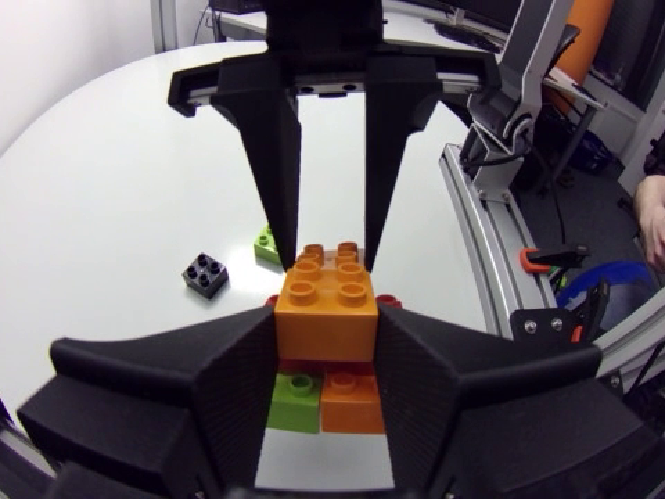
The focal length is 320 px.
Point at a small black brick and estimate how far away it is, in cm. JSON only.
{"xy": [207, 272], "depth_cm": 27.8}
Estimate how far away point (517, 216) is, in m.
0.34
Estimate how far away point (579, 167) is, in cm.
190.6
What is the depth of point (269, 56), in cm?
12.2
